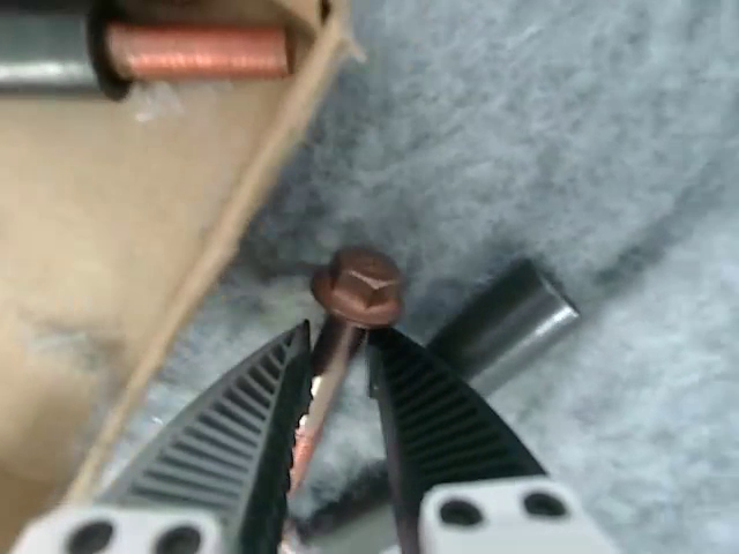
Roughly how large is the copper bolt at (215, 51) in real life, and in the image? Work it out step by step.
True size ~ 3.8 cm
Edge pixels: (107, 51), (289, 51)
Size in pixels = 289 - 107 = 182 px
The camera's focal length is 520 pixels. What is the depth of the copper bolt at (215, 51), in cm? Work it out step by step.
Depth = focal length * true size / size in pixels = 520 * 3.8 / 182 = 10.9 cm
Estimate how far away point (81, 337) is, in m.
0.148
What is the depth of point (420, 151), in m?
0.119
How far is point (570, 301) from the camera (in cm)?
12.4
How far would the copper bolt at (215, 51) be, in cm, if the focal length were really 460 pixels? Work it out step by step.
Depth = focal length * true size / size in pixels = 460 * 3.8 / 182 = 9.6 cm
